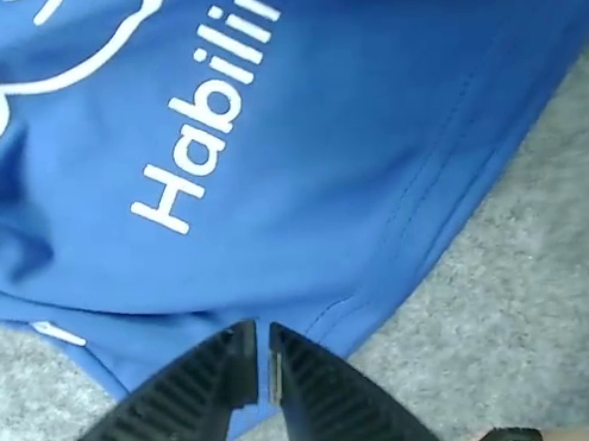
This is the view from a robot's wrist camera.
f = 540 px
Where along the depth axis is the blue shirt near (264, 138), counting from the camera? Reply in plain English.
The blue shirt near (264, 138) sits 16.3 centimetres from the camera.
What distance is the point at (24, 90) from the camera at? Reply in plain English.
The distance between the lens and the point at (24, 90) is 15.7 centimetres.
When you look at this photo, can you tell me which of the two, the point at (30, 281) or the point at (286, 360), is positioned farther away from the camera that took it? Reply in plain English.
Of the two, the point at (30, 281) and the point at (286, 360), the farther is the point at (30, 281).
distance from camera to the point at (571, 77)? Reply in plain English.
The depth of the point at (571, 77) is 16.2 centimetres.
Quick sanity check: the point at (208, 62) more than 30 centimetres out from the camera? Return a boolean.
False
I'm checking: the point at (50, 33) further than 20 centimetres from the camera? Return a boolean.
False
